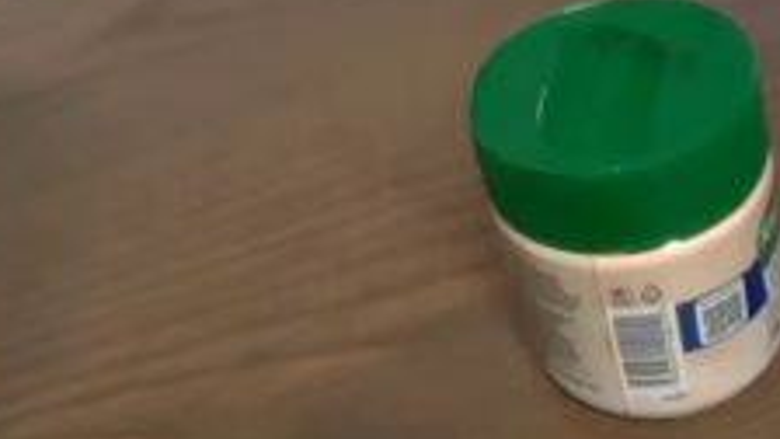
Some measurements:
If you stood in front of the camera facing into its lens, which hand would be on the side of the barcode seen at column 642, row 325: left or right? Answer: left
Which way should the camera turn, left or right, for the barcode to leave the frame before whatever is at the centre of the current view does? Answer: left
Trimming the picture strip by strip from its top, does the barcode survive longer than the jar? Answer: yes
Looking at this photo's reflection in a mirror, which side of the picture is the jar on, right or left? Answer: left
